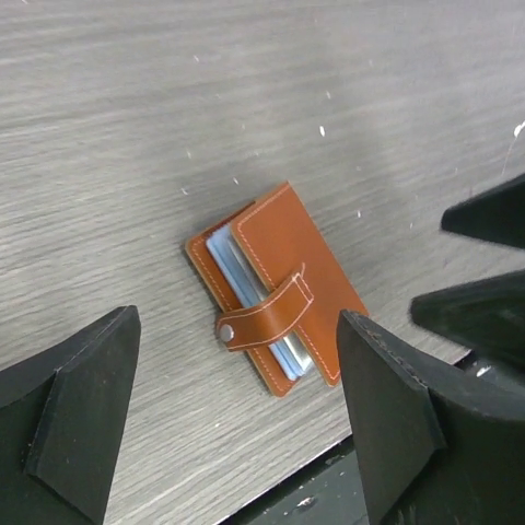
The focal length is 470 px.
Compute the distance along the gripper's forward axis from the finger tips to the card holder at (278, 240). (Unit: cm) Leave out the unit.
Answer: 9.4
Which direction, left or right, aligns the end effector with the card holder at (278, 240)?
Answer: right
